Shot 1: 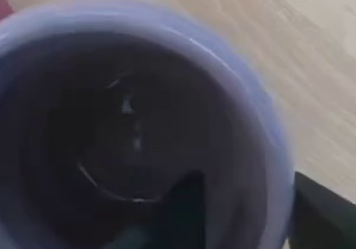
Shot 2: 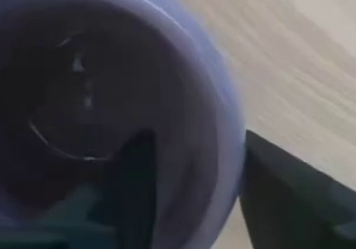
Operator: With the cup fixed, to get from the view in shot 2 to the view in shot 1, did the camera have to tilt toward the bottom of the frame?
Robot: No.
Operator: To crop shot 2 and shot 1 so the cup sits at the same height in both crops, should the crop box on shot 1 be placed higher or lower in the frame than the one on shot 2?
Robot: Lower.
